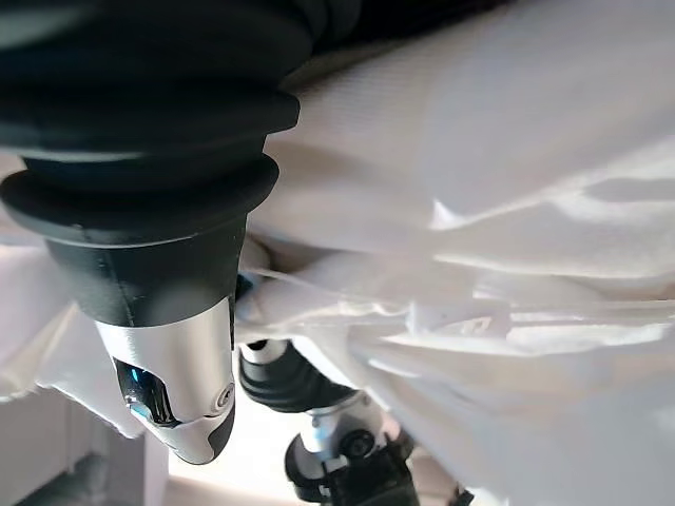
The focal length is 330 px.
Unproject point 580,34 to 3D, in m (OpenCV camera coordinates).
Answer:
(0.048, -0.043, 0.061)

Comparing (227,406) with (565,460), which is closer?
(227,406)

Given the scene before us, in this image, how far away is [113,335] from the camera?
0.253ft

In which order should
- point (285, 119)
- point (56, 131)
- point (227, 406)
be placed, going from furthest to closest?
point (227, 406) → point (285, 119) → point (56, 131)

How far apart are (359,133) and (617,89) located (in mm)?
50

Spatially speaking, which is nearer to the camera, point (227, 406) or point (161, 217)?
point (161, 217)

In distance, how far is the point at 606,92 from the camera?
65mm

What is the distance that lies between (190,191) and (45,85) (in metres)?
0.023

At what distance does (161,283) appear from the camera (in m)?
0.069

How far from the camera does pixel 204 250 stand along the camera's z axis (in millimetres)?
68

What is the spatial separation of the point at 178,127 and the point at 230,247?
2.9 cm

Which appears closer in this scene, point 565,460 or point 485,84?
point 485,84

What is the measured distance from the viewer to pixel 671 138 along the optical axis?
6.4 cm

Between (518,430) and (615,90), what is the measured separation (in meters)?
0.147

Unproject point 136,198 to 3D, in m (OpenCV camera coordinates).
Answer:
(-0.032, -0.012, 0.057)

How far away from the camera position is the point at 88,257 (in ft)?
0.201

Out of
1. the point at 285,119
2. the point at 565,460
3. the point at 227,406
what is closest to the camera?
the point at 285,119

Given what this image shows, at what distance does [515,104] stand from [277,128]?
0.048 metres

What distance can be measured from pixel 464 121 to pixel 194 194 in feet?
0.184

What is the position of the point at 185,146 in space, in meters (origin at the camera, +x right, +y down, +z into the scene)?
(-0.021, -0.019, 0.052)

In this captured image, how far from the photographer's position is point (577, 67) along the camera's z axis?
0.065 m

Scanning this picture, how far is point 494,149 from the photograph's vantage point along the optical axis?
71 millimetres

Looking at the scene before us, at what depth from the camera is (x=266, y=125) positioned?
0.061 m
